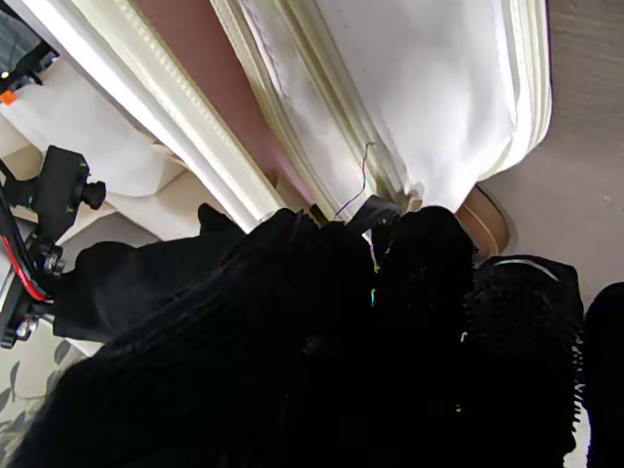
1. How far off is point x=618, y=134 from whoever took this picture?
19.2 centimeters
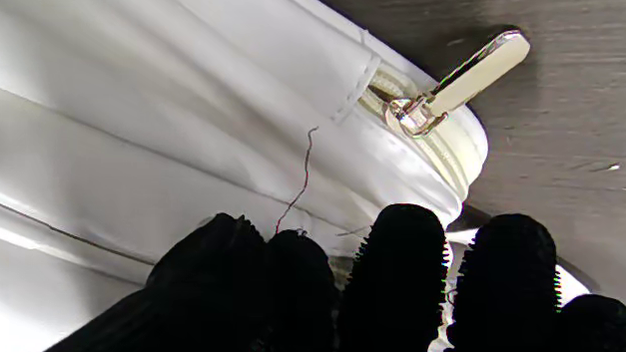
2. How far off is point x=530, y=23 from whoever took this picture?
12.6 centimeters
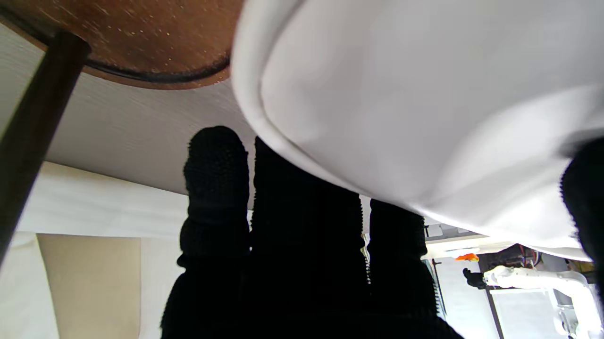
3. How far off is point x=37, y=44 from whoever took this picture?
12.5 centimeters
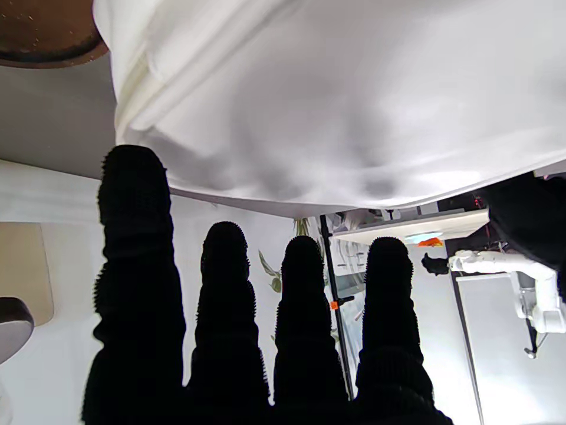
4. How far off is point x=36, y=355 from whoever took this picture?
32.4 centimeters
